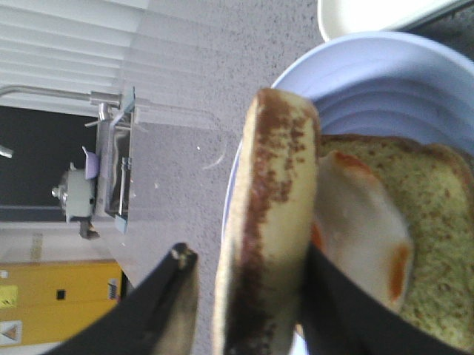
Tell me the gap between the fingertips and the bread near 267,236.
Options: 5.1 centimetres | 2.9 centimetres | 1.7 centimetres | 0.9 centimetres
2.9 centimetres
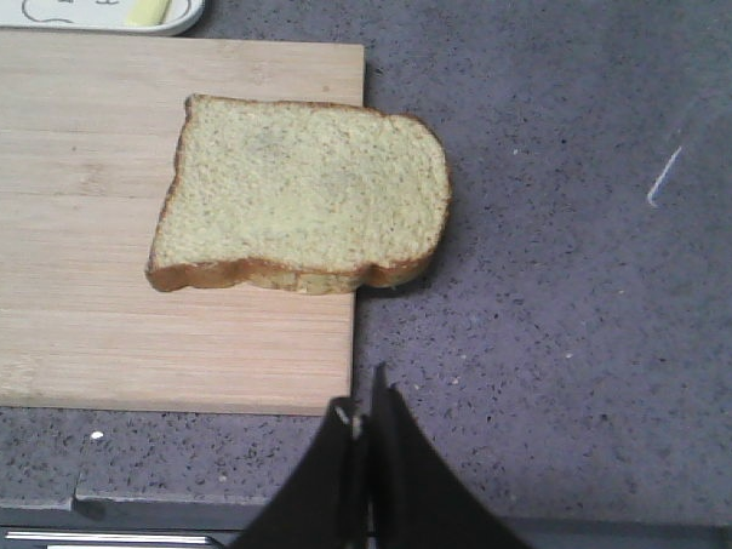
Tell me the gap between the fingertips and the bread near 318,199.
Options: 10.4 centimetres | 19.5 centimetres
19.5 centimetres
